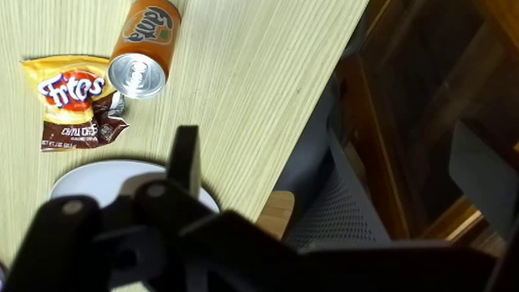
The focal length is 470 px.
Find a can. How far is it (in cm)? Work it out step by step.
Pixel: (142, 53)
Endpoints: (117, 40), (172, 54)
Apparent size = √((172 − 117)² + (54 − 40)²) = 57 px
Physical size ≈ 5.3 cm
Depth = focal length × physical size / apparent size = 470 × 5.3 / 57 = 43.7 cm
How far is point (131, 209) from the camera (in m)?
0.11
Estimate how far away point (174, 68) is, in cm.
56.0
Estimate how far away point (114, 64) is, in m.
0.44
